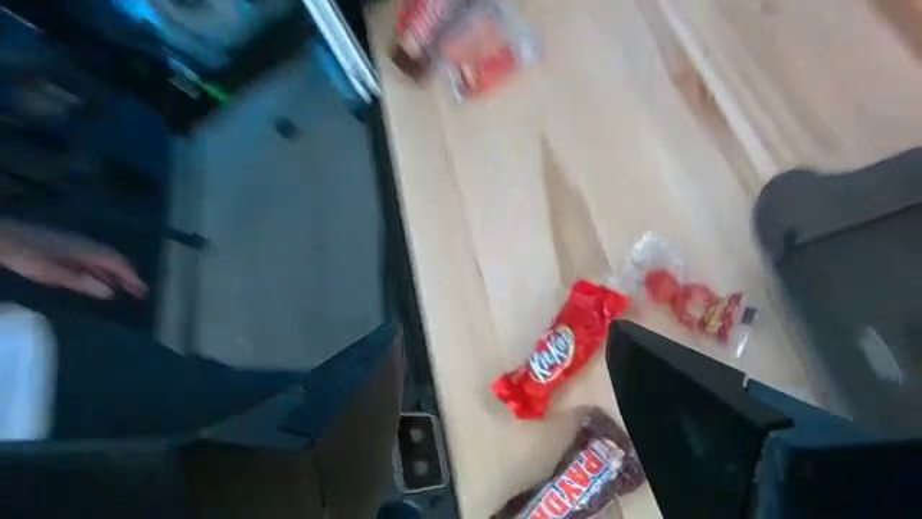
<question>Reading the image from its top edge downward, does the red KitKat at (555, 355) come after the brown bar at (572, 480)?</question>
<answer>no</answer>
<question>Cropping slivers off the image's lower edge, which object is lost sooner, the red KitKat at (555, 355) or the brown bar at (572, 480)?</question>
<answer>the brown bar</answer>
